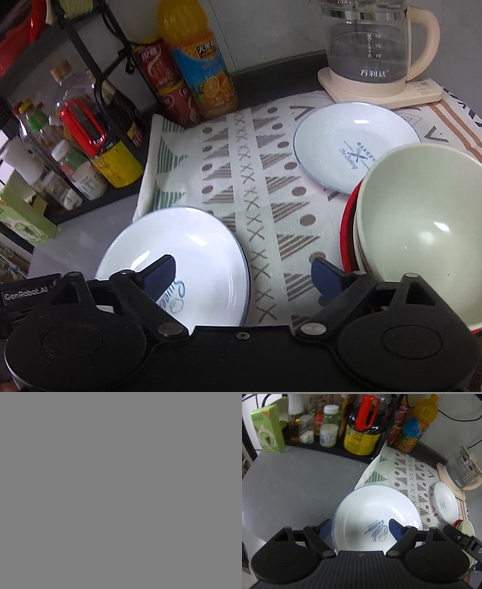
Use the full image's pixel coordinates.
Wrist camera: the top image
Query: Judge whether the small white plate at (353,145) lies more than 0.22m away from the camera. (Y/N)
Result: Y.
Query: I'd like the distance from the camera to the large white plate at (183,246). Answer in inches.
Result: 11.1in.
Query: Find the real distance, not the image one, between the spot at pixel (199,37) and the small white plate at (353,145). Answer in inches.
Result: 11.4in.
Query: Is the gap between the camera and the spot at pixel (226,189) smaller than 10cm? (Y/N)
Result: N.
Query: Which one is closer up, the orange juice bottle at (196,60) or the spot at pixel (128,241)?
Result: The spot at pixel (128,241).
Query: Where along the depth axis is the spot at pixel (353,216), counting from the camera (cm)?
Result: 17.2cm.
